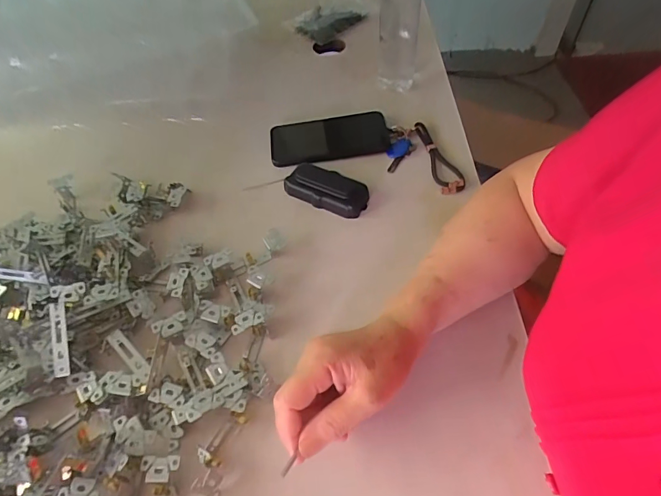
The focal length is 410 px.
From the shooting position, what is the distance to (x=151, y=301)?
460 mm

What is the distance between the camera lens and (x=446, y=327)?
0.404m

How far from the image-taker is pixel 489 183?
44.3 centimetres

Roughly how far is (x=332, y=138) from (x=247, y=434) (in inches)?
16.47

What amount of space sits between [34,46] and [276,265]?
0.427 meters

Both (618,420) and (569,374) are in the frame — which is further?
(569,374)

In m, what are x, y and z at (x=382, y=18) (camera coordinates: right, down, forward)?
(0.073, -0.327, 0.587)

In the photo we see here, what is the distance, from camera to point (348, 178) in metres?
0.533

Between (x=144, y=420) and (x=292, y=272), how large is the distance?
0.204m

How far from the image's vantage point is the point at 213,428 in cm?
37.4

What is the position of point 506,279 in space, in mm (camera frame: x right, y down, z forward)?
(177, 32, 415)

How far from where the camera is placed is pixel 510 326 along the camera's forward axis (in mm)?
415

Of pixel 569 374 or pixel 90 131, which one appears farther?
pixel 90 131

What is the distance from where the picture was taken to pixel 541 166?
1.296ft

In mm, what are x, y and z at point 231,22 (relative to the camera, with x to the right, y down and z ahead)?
(-134, -305, 558)

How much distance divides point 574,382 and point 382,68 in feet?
1.816

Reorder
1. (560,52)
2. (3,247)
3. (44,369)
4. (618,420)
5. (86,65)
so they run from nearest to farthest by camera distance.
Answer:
(618,420) → (44,369) → (3,247) → (86,65) → (560,52)

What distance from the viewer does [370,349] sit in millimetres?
338

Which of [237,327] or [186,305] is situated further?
[186,305]

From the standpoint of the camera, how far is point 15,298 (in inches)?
17.88

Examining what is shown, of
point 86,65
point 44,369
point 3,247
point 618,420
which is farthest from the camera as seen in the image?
point 86,65

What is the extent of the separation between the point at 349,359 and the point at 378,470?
0.101 m

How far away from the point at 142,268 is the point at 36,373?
142 mm
